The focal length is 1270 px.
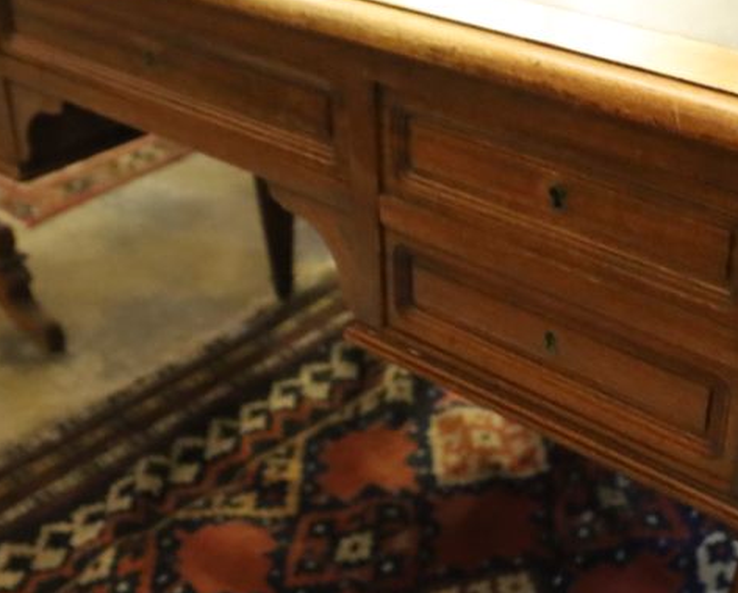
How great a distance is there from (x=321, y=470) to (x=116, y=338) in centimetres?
54

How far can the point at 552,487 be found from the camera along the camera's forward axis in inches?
69.1

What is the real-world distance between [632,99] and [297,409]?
1295 mm

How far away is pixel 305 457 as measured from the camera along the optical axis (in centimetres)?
187

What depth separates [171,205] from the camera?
265 cm

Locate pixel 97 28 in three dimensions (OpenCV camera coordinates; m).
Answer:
(-0.25, -0.25, 1.22)

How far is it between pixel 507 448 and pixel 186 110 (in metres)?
0.87

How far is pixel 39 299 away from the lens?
234 cm

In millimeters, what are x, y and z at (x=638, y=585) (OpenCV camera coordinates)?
(340, 366, 1572)

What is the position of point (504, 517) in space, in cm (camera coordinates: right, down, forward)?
(18, 30, 171)

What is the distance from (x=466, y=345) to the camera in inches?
40.0

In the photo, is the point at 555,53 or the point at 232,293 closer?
the point at 555,53

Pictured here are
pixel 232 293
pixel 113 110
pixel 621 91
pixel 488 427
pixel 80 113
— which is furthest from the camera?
pixel 232 293

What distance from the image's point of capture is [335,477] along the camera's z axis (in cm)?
182

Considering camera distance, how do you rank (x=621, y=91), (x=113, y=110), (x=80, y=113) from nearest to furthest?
(x=621, y=91) → (x=113, y=110) → (x=80, y=113)

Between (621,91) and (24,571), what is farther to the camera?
(24,571)

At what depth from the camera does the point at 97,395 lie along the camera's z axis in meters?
2.06

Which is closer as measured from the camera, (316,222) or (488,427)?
(316,222)

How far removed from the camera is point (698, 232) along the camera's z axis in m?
0.80

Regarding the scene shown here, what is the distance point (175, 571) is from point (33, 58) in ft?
2.27

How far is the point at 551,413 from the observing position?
96 centimetres

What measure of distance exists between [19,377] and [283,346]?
16.7 inches

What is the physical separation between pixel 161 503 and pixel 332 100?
3.10 feet
